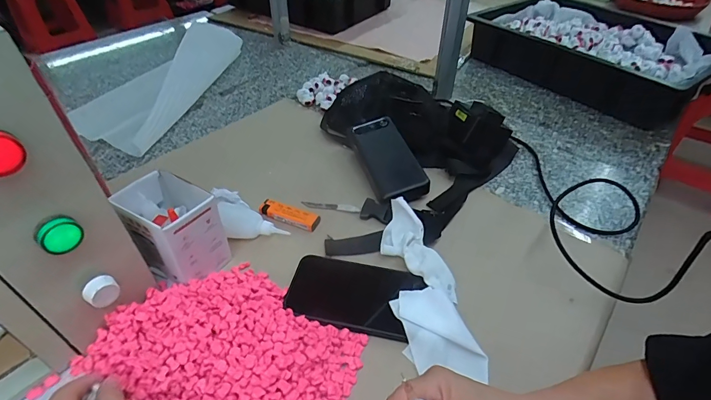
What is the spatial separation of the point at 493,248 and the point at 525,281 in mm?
55

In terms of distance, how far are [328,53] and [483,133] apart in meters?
0.512

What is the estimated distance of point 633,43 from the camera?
2.741 ft

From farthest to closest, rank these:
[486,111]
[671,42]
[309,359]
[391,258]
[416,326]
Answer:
[671,42], [486,111], [391,258], [416,326], [309,359]

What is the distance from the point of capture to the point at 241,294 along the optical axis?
379 millimetres

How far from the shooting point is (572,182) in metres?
0.573

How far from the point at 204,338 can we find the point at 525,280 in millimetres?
347

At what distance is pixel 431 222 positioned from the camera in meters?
0.477

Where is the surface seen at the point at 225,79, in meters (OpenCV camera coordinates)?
(-0.277, -0.257, 0.819)

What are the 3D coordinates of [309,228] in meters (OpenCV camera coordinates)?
(-0.059, 0.036, 0.486)

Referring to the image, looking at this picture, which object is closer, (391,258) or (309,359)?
(309,359)

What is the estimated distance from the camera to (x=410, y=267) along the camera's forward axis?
1.395 ft

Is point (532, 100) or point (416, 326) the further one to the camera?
point (532, 100)

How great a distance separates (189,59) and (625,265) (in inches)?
32.63

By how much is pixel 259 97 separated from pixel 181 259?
457 millimetres

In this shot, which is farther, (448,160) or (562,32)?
(562,32)

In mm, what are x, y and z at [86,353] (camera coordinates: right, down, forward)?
(-250, 142, 356)

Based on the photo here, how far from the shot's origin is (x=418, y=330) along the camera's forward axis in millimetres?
375

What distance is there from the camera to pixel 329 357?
35.3 centimetres

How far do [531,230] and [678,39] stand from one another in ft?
2.244

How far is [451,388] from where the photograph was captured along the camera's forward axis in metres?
0.269

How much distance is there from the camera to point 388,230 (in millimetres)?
465

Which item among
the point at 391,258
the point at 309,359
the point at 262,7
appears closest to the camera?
the point at 309,359
